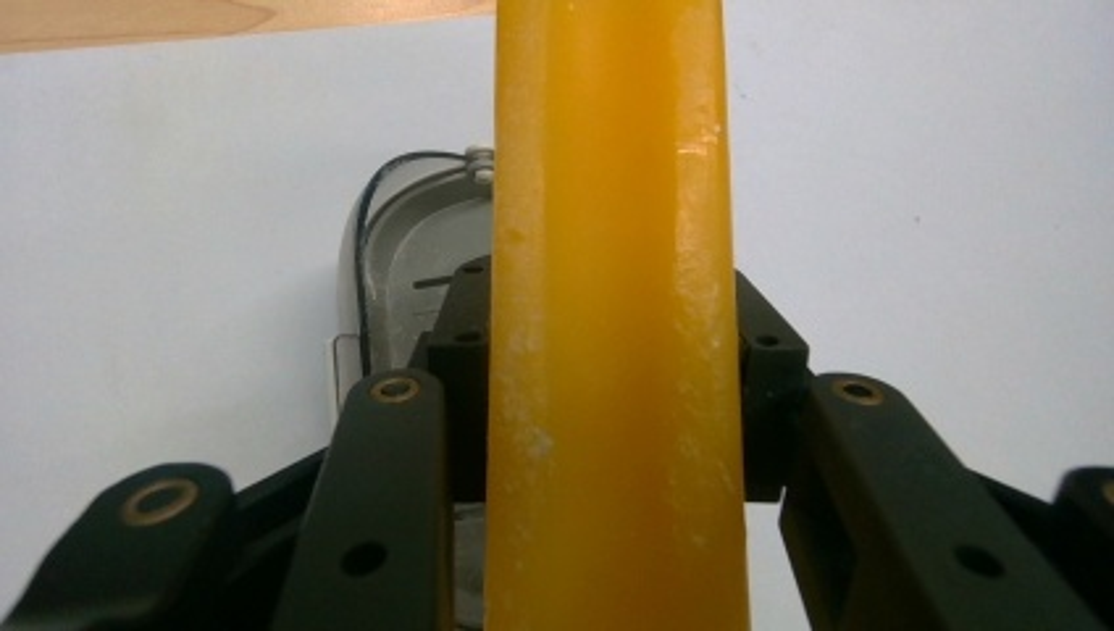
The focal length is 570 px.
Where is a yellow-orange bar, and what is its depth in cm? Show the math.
Location: (616, 537)
Edge pixels: (495, 315), (731, 315)
Span in pixels = 731 - 495 = 236 px
True span ≈ 3.1 cm
Distance from the camera = focal length * true span / span in pixels = 570 * 3.1 / 236 = 7.5 cm
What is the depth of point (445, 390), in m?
0.084
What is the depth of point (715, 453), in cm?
7.2
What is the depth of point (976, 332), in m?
0.252
